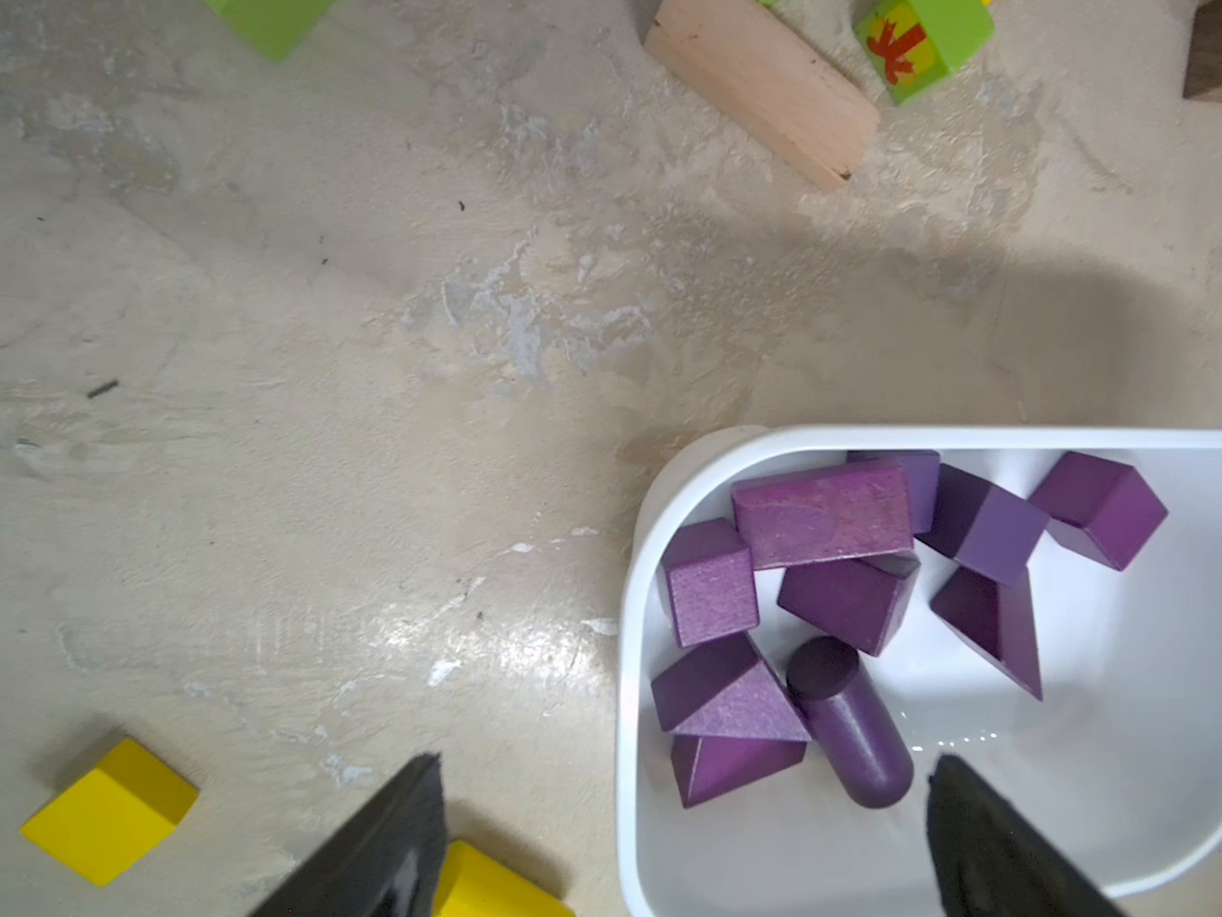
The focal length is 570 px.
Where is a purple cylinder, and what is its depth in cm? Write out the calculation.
Position in the image: (831, 687)
Endpoints: (808, 641), (891, 804)
Size in the image = √((891 − 808)² + (804 − 641)²) = 183 px
Actual size ≈ 6.9 cm
Depth = focal length × actual size / size in the image = 570 × 6.9 / 183 = 21.5 cm
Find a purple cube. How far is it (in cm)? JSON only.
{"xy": [1106, 511], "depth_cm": 21.1}
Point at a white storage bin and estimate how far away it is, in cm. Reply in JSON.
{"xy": [775, 877], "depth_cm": 20.9}
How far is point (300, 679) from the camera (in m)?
0.194
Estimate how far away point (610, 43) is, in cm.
17.4
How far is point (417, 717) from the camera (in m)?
0.205
